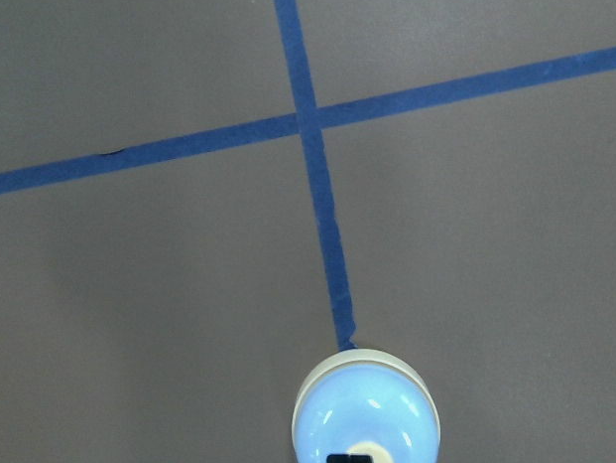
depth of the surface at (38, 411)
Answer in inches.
8.9 inches
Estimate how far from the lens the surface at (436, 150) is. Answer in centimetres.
21.0 centimetres
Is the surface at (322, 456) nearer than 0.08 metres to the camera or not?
nope
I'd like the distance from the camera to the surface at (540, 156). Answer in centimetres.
20.7 centimetres
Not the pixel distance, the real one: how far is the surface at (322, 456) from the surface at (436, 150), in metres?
0.140 metres
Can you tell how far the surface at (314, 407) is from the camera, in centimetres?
18.8 centimetres
